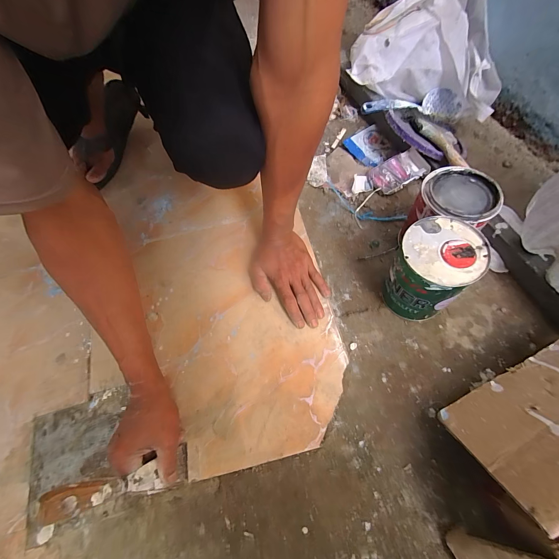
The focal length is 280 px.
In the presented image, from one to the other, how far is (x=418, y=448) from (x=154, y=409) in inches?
14.04

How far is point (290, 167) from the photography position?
1.093 feet

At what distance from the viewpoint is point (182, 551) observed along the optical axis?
1.170 ft

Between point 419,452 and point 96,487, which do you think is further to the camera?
point 419,452

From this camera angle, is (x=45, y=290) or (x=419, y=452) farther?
(x=45, y=290)

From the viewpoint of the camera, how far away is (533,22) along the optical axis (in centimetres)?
51.1

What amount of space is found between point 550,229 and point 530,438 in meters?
0.269

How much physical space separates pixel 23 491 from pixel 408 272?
1.967ft

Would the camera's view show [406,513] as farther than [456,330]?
No

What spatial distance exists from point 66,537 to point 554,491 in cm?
55.8

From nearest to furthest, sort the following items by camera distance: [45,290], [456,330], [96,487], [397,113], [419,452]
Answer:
[96,487] → [419,452] → [456,330] → [45,290] → [397,113]

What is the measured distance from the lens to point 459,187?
40.5cm

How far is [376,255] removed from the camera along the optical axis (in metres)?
0.513

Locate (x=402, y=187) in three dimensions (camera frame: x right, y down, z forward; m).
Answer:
(0.238, -0.178, 0.540)

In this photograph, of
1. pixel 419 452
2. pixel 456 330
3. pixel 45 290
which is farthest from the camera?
pixel 45 290

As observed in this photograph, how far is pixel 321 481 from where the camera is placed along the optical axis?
374 millimetres

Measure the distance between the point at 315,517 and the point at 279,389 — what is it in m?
0.161

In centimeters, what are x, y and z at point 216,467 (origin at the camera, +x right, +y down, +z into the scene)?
(-8.6, 25.9, 38.5)

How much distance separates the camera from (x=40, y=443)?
0.411 m

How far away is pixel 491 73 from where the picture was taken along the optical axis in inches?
22.43

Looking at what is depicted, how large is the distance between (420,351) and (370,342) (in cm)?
7.9

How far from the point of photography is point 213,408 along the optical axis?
41.4cm

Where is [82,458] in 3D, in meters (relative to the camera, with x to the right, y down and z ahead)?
(-0.281, 0.255, 0.399)
